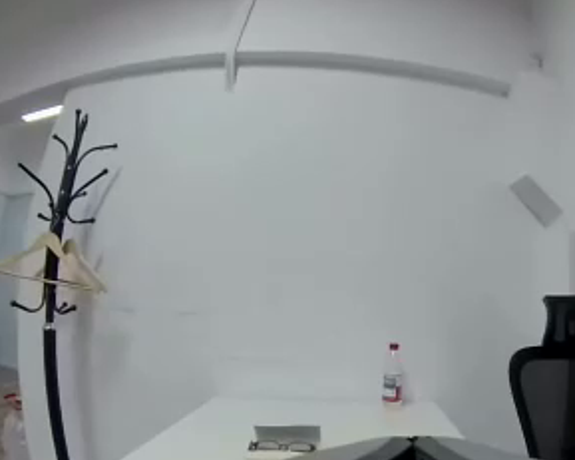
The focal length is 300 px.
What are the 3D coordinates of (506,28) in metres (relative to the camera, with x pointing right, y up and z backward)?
(1.030, 1.157, -1.201)

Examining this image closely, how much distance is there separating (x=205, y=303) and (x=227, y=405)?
0.389 meters

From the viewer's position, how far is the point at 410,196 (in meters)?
1.126

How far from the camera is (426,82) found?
4.123ft

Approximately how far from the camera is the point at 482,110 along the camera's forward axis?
1.163m

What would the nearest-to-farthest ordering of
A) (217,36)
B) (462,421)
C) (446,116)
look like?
(462,421) < (446,116) < (217,36)

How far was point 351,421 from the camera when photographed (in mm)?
807

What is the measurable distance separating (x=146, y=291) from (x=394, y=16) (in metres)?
1.677

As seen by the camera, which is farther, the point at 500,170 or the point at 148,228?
the point at 148,228

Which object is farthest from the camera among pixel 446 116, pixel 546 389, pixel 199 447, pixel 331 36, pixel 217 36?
pixel 217 36

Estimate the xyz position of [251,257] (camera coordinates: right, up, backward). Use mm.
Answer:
(-138, -105, -1209)

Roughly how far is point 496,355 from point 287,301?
0.842 m

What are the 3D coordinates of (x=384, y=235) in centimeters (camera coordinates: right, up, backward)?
(36.3, -1.7, -110.8)

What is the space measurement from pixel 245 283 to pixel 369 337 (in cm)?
50.9

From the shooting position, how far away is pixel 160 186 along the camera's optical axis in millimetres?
1398

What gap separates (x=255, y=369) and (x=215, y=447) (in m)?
0.427

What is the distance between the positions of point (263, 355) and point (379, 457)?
43.45 inches

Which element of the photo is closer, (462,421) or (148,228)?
(462,421)

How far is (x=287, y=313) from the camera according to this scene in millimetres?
1120

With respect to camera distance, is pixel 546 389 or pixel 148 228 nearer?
pixel 546 389

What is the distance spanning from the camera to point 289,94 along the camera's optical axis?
1375mm

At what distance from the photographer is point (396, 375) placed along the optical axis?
86.5cm

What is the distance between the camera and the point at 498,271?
0.961m
